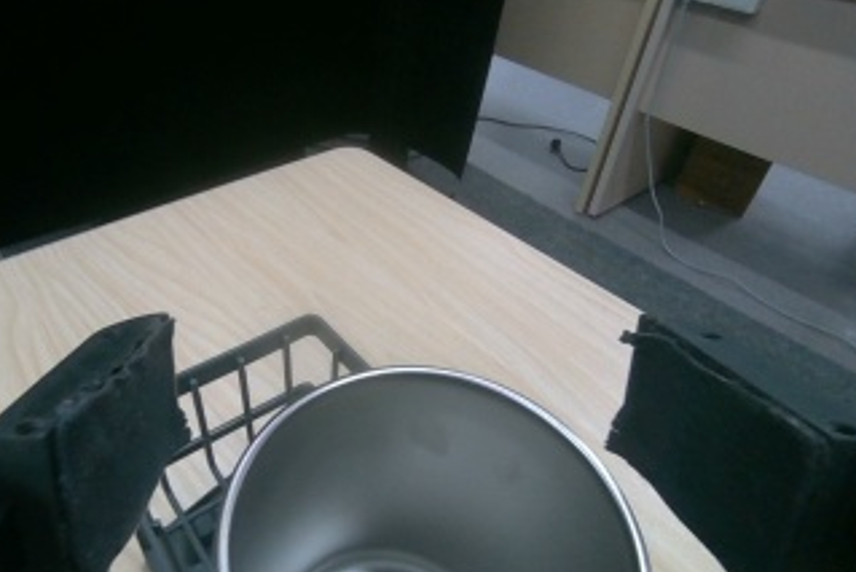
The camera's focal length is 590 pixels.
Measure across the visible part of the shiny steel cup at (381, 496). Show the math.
Real size ≈ 8.6 cm
Endpoints: (226, 496), (623, 496)
Size in pixels = 623 - 226 = 397 px
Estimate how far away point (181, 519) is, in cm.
23.6
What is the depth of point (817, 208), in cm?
180.7
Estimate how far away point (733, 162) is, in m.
1.672
